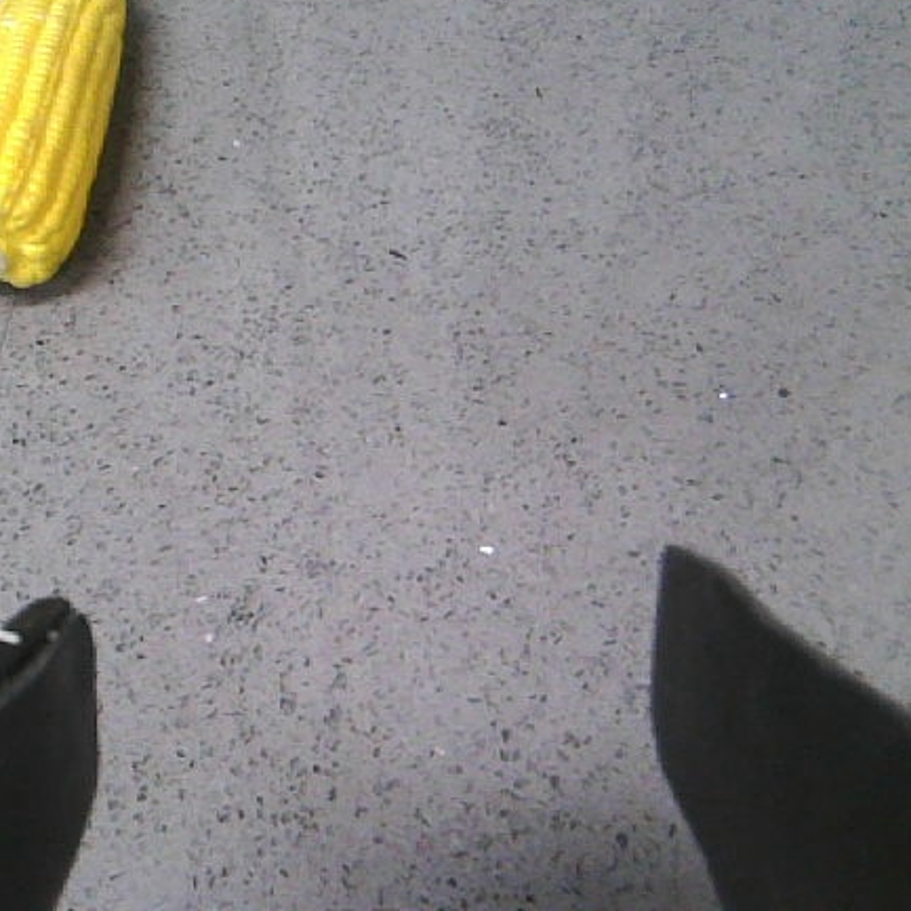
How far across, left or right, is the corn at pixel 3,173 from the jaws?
109 mm to the left.
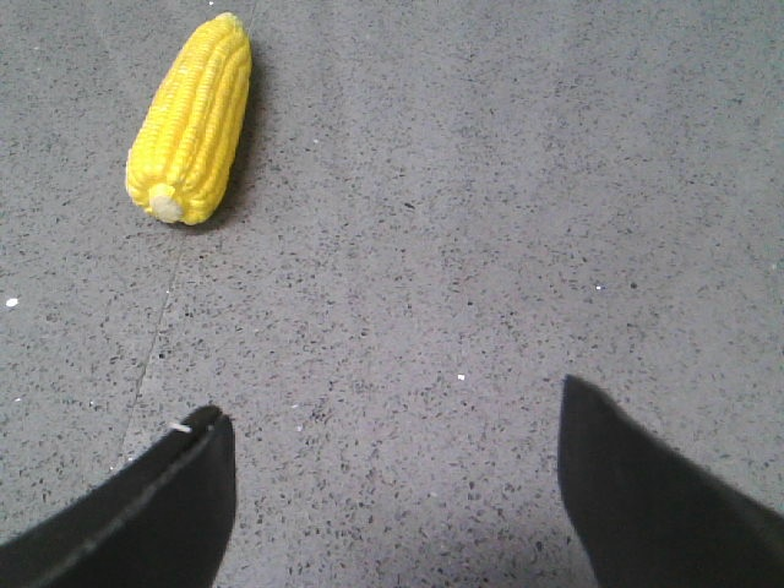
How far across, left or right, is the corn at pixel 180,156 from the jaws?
109 mm to the left.
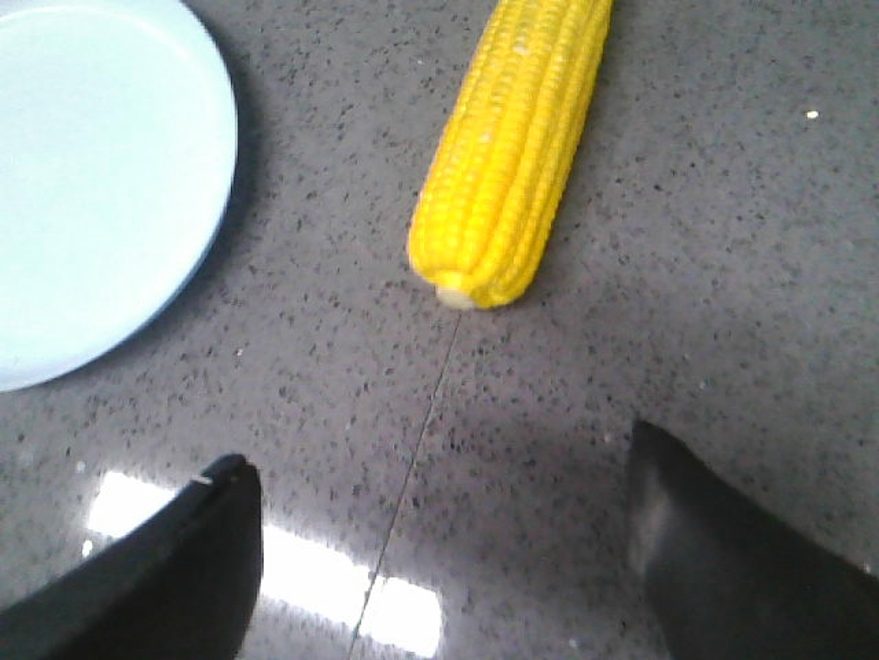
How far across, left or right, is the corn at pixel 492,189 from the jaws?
15 mm to the right.
